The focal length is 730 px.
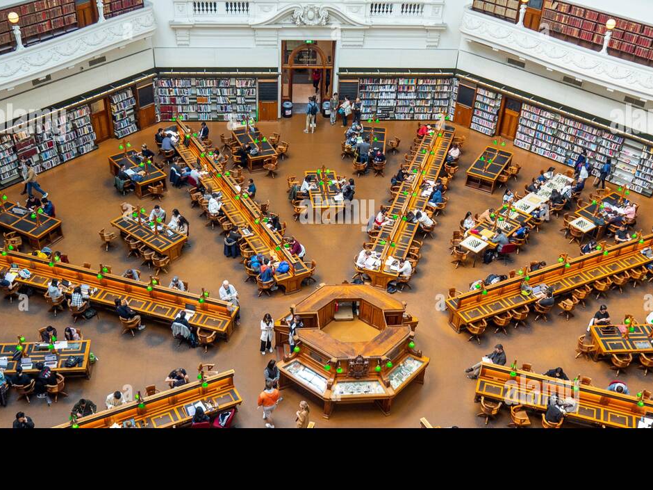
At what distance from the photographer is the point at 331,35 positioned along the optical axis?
27359 millimetres

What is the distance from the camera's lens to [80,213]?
23.4m

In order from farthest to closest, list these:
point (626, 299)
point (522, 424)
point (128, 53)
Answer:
point (128, 53)
point (626, 299)
point (522, 424)

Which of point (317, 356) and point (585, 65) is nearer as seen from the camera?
point (317, 356)

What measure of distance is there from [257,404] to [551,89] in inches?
638

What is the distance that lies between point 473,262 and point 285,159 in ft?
27.6

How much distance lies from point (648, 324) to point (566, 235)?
511 cm

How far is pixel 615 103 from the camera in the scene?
24783mm

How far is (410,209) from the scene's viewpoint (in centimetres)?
2320

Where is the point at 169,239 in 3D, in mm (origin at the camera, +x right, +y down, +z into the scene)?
(-4557, -161, 21255)

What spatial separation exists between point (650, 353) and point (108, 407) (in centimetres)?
1320

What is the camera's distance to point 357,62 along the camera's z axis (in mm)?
28033

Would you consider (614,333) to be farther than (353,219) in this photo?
No

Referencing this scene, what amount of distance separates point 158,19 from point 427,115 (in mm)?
10950

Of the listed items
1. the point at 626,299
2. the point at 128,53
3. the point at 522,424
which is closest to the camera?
the point at 522,424

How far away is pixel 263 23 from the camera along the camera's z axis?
87.4 ft

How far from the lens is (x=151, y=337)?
18.9m

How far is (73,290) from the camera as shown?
19.1m

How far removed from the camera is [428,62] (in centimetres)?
2817

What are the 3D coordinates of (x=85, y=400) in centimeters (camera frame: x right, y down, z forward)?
(-521, 337, 1591)

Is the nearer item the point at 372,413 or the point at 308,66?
the point at 372,413

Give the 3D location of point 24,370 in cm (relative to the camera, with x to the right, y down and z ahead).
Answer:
(-692, 288, 1687)

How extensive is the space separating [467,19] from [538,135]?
507 centimetres
